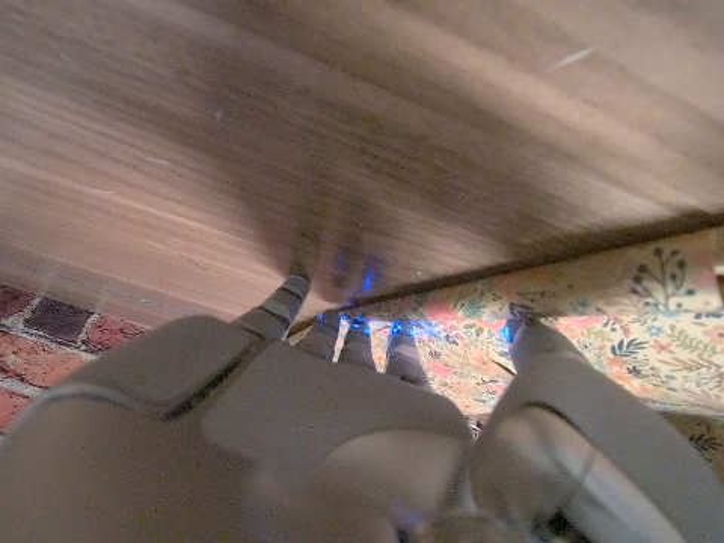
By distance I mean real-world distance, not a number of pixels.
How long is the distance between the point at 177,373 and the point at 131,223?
0.356 ft

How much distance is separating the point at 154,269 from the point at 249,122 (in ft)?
0.472

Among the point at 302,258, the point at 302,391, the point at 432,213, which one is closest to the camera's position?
the point at 302,391

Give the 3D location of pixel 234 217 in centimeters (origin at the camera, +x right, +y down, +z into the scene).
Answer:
(-4.2, -1.6, 11.8)

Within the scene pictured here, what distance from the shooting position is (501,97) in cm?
5.6

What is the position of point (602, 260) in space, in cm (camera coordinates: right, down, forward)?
(5.5, -0.2, 7.2)

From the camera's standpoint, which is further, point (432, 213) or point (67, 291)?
point (67, 291)

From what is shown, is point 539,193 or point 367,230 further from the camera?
point 367,230

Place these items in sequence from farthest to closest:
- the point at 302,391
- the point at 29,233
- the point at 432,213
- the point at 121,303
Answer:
the point at 121,303, the point at 29,233, the point at 432,213, the point at 302,391

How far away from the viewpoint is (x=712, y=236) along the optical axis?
5.8 centimetres

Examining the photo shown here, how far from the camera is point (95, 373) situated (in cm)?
6.0

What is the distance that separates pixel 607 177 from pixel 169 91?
0.093 meters

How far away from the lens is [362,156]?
7.7 centimetres

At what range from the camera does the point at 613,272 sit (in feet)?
0.231

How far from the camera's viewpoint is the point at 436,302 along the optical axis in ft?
0.368

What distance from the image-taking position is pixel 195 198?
11.5 cm

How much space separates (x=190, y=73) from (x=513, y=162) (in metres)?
0.068

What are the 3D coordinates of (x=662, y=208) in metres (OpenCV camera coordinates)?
(0.061, -0.012, 0.063)

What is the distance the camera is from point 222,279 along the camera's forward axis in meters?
0.175

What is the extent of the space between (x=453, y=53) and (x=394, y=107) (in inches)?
0.56

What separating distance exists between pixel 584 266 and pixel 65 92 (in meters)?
0.132

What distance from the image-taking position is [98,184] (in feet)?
0.416

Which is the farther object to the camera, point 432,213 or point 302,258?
point 302,258
